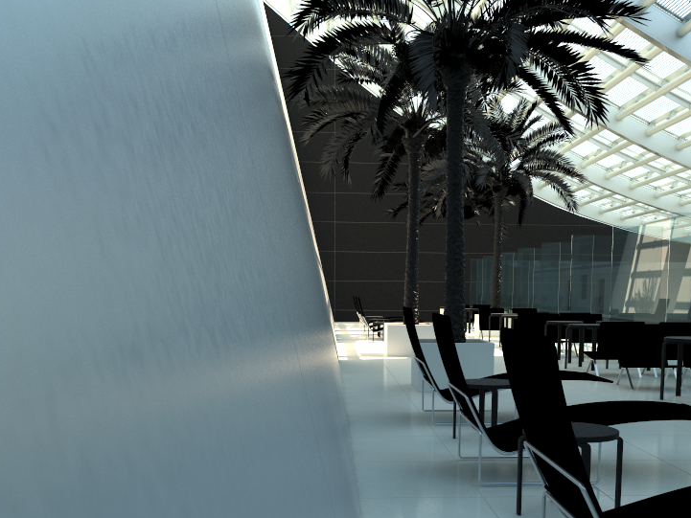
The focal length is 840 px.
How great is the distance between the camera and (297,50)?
36388 millimetres

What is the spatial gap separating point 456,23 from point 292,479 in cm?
1108

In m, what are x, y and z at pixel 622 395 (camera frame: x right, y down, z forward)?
(3.55, 1.74, 10.43)

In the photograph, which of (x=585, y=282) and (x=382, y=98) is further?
(x=585, y=282)

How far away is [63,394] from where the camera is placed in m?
0.33

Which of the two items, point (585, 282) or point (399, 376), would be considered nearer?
point (399, 376)

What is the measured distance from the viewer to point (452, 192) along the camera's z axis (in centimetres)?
1147

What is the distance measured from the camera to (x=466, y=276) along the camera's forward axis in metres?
36.1

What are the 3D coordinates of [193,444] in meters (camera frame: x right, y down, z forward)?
(-0.10, 0.12, 0.55)

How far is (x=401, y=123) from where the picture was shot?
57.2ft

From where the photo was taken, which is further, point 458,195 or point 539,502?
point 458,195

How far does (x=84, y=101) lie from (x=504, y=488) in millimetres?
5284

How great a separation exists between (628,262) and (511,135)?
12.0 feet

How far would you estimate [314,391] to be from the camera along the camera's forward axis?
251 cm

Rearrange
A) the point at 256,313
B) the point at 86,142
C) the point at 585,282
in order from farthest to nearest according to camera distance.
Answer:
the point at 585,282
the point at 256,313
the point at 86,142

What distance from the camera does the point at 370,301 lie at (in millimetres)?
36032

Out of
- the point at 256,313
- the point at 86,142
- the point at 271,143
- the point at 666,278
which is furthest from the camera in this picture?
the point at 666,278

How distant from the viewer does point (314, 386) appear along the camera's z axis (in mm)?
2581

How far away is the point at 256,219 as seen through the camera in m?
1.68

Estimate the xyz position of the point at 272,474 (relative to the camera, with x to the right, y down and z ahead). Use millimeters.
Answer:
(-85, 247, 943)

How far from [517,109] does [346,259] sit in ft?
47.1

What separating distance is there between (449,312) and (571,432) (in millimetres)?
8521

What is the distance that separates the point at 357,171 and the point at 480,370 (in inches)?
1020
